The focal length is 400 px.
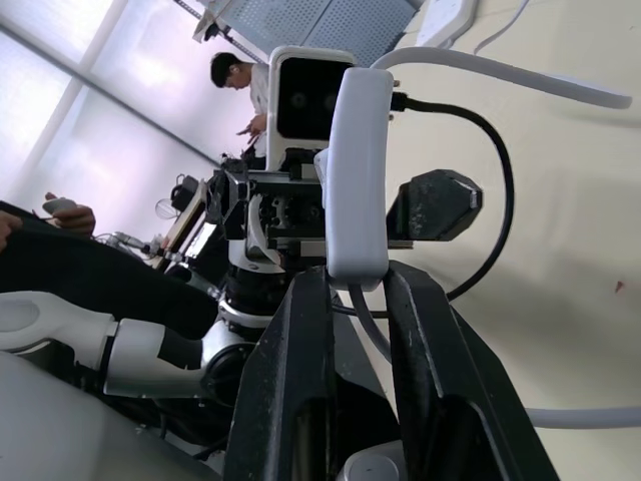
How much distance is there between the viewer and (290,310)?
7.5cm

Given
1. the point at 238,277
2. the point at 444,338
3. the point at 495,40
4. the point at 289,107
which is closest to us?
the point at 444,338

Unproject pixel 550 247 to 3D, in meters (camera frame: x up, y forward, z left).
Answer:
(-0.005, 0.271, -0.162)

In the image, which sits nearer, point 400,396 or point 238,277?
point 400,396

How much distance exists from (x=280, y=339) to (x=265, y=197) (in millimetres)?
136

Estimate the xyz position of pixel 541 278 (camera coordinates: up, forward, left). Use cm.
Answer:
(-2.6, 26.6, -15.3)

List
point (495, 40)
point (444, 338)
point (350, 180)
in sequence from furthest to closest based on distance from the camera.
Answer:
point (495, 40), point (350, 180), point (444, 338)

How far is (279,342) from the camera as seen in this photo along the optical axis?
0.069m

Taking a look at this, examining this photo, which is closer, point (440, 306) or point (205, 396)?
point (440, 306)

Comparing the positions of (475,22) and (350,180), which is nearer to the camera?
(350,180)

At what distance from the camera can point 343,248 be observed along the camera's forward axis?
0.091 meters

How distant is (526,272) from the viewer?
27.7 centimetres

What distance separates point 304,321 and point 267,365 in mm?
10

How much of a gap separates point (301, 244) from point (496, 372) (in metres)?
0.140

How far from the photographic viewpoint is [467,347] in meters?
0.066

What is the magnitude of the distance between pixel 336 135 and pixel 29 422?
247mm

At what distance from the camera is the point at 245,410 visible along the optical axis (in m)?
0.061

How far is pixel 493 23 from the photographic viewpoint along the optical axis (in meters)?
0.526

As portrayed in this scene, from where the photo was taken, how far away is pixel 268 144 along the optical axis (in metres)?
0.217

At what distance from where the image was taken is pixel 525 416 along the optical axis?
60 millimetres

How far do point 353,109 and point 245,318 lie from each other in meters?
0.271

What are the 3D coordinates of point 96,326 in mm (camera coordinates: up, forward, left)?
(-69, 315, 176)
